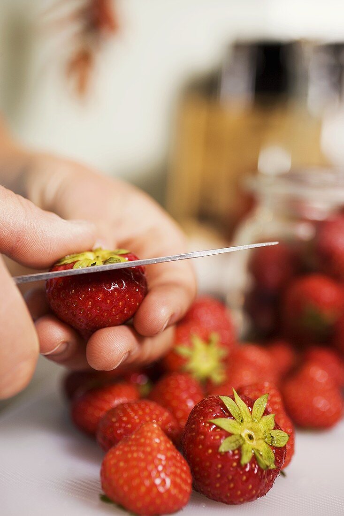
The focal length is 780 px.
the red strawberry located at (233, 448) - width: 35 mm
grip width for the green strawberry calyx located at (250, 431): 30 mm
